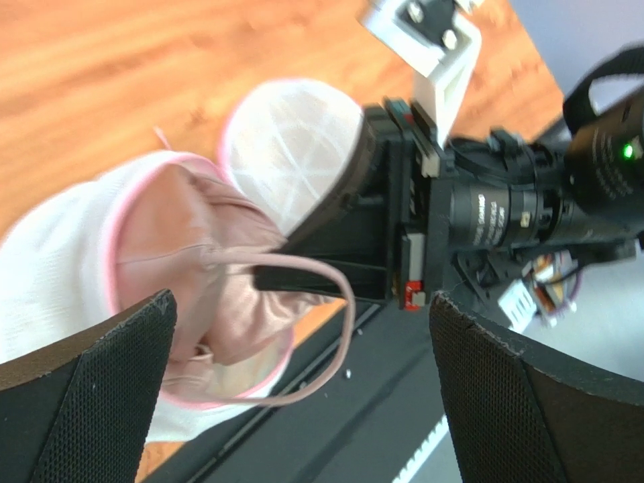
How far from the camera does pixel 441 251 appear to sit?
0.218 metres

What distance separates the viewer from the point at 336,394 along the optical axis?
36.4 cm

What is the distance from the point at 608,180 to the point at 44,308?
0.308m

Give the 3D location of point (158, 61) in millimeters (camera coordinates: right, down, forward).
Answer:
(-135, -149, 353)

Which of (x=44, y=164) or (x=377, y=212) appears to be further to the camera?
(x=44, y=164)

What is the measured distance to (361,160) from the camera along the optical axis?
0.715 feet

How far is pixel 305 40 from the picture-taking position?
17.00 inches

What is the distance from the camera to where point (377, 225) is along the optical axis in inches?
8.98

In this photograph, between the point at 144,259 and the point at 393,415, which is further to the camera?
the point at 393,415

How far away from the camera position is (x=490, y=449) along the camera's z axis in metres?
0.100

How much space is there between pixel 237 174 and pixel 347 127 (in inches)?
4.76

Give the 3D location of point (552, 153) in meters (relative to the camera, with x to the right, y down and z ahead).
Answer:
(0.115, -0.044, 0.223)

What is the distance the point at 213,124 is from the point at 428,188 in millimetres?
228

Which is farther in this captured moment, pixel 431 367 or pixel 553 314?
pixel 553 314

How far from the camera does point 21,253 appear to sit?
26.5 cm

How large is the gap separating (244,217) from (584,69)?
0.625m

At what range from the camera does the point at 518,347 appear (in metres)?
0.096

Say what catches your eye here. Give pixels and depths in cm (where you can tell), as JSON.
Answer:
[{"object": "bag", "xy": [39, 282], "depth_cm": 26.4}, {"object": "thin bra strap", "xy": [352, 310]}]
